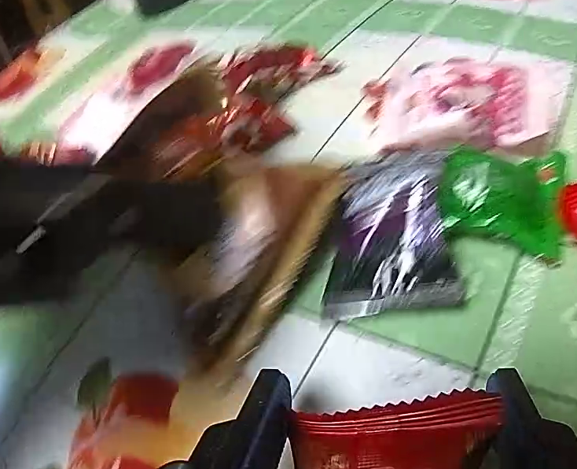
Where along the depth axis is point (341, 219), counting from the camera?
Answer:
The estimated depth of point (341, 219) from the camera is 16.5 centimeters.
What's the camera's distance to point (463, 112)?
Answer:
The camera is separated from point (463, 112) by 17.8 centimeters.
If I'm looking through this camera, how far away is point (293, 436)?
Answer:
Looking through the camera, point (293, 436) is about 11.1 centimeters away.
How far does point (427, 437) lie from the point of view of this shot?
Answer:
The depth at point (427, 437) is 9.5 centimeters.
